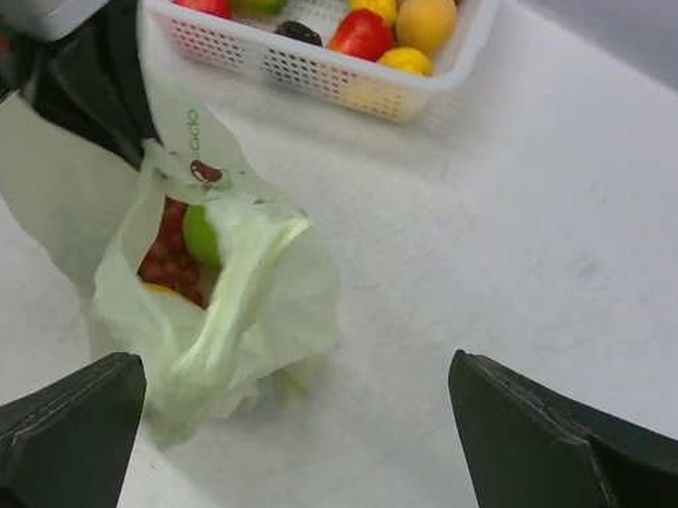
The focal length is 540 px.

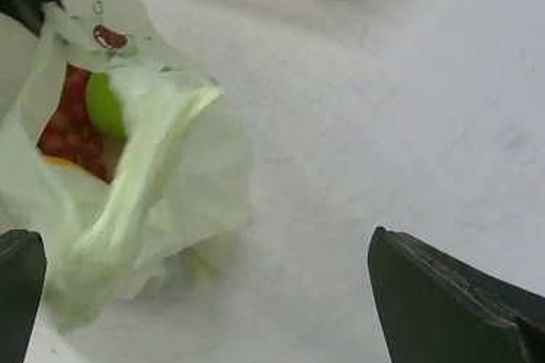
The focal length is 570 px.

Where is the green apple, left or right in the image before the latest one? left
